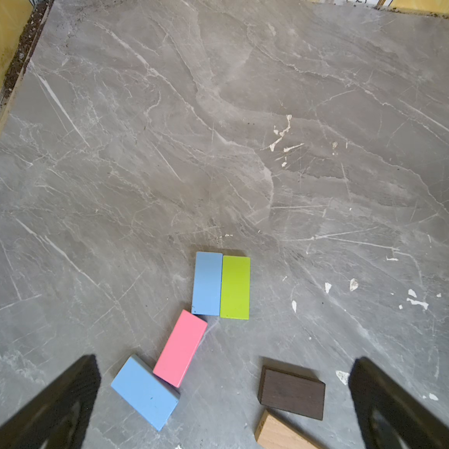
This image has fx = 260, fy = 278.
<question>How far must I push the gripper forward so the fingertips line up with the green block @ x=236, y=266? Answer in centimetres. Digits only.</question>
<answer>16.6</answer>
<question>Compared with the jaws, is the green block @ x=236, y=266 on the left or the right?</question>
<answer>right</answer>
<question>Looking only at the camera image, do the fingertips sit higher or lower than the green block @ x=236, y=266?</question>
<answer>lower</answer>
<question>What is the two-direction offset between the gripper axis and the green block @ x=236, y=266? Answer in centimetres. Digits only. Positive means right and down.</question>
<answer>(1.8, 7.5)</answer>
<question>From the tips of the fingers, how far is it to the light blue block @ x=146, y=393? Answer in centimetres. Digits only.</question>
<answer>18.7</answer>
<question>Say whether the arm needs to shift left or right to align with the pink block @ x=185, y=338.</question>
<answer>left</answer>
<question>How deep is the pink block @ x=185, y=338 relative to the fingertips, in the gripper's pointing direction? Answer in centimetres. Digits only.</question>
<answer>11.7</answer>
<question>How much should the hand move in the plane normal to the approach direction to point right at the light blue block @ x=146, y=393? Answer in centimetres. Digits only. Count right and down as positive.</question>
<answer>(-6.8, 15.2)</answer>
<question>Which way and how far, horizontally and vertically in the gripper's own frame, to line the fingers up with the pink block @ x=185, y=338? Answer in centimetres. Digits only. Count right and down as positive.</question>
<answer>(-3.4, 12.1)</answer>
